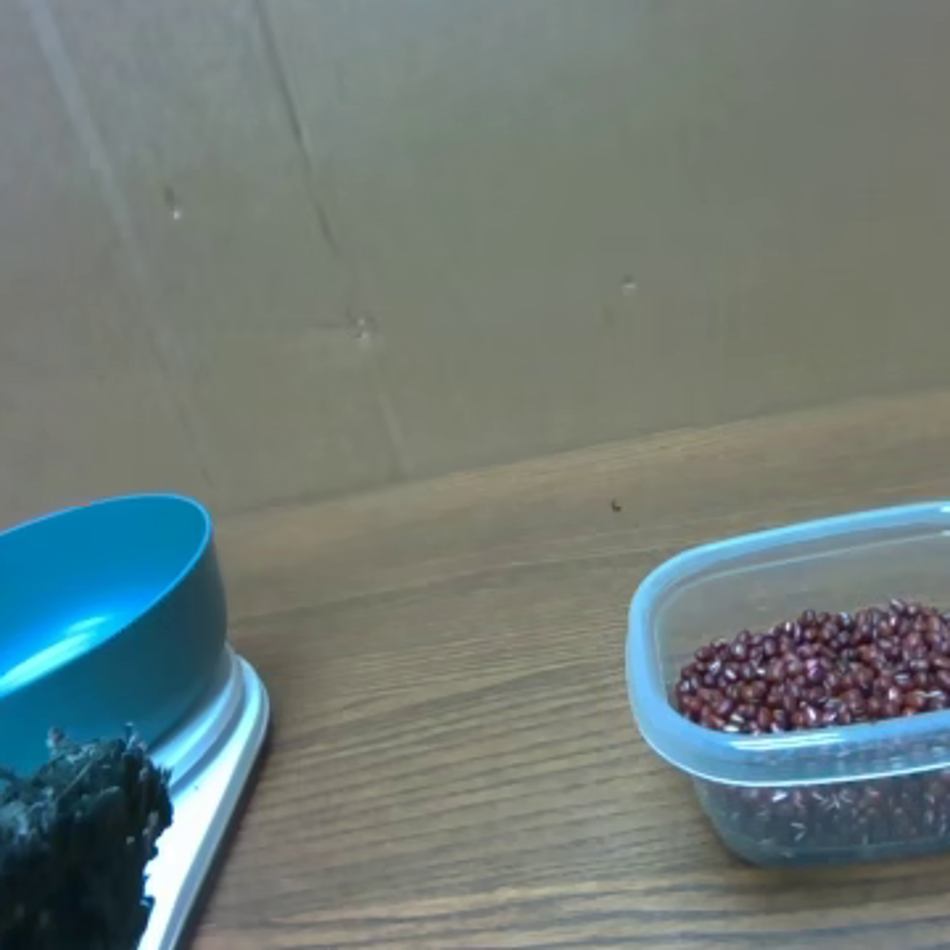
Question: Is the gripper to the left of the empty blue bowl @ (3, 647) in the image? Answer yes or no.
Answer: no

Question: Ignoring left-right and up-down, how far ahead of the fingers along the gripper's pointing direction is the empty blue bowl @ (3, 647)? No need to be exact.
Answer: 10 inches

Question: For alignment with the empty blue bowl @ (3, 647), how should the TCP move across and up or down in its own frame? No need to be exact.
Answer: 11 inches to the left; 7 inches down

